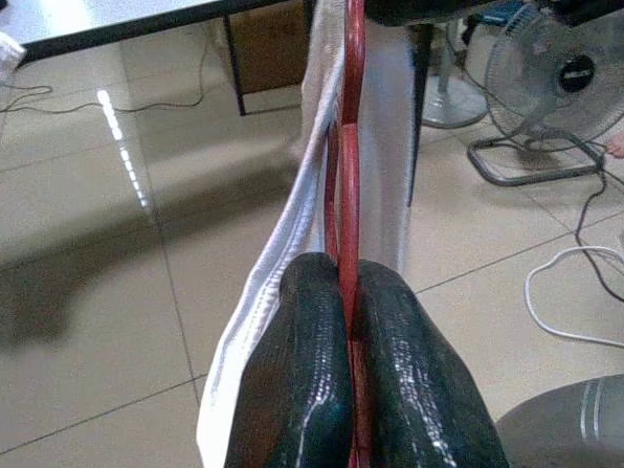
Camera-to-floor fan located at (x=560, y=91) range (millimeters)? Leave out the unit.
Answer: 1168
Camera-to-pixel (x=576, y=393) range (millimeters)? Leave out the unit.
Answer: 412
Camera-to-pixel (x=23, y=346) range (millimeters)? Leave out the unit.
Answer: 986
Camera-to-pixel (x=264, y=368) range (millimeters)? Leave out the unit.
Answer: 66
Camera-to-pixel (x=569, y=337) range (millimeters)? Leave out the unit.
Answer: 984
